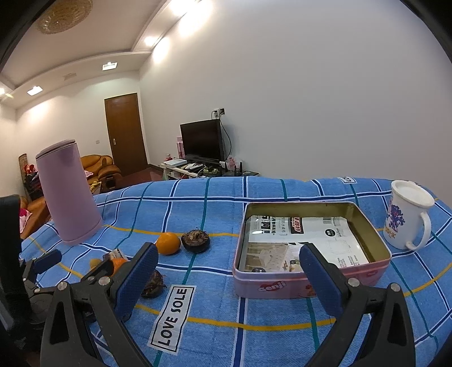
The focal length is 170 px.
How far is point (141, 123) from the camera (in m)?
3.781
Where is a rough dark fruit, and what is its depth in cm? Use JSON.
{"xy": [197, 241], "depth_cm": 25.8}
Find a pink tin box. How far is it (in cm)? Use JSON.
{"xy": [273, 286], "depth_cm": 16.2}
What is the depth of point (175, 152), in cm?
283.1
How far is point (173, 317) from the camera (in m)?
0.154
